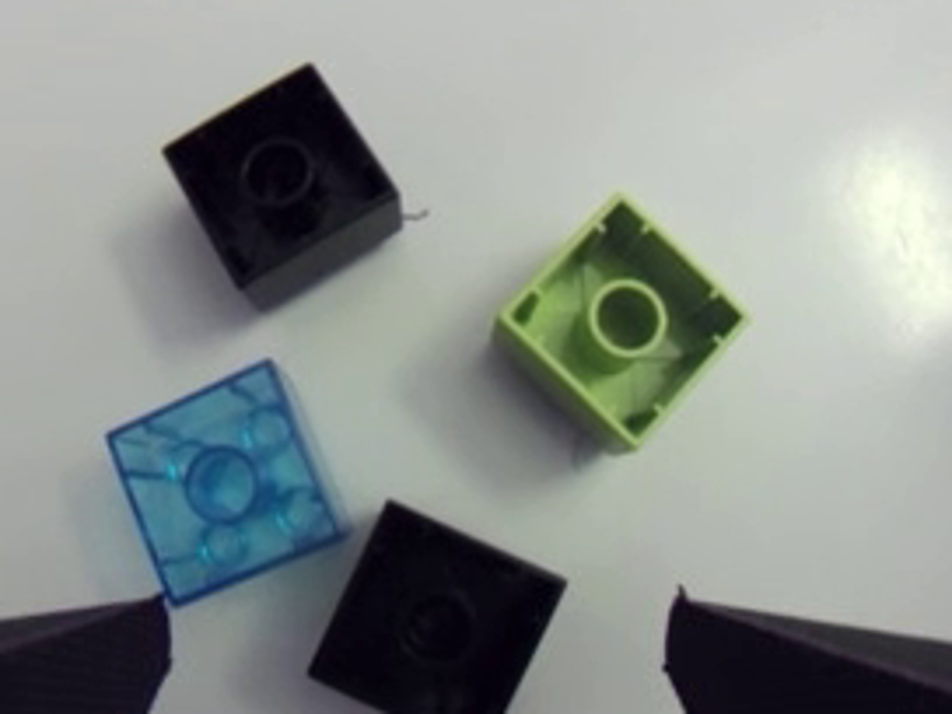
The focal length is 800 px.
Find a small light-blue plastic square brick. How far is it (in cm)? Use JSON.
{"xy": [218, 467], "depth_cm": 12.7}
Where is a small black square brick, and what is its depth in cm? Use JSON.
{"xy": [428, 645], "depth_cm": 12.6}
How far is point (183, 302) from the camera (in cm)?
15.1
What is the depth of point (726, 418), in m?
0.145
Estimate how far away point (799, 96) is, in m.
0.152
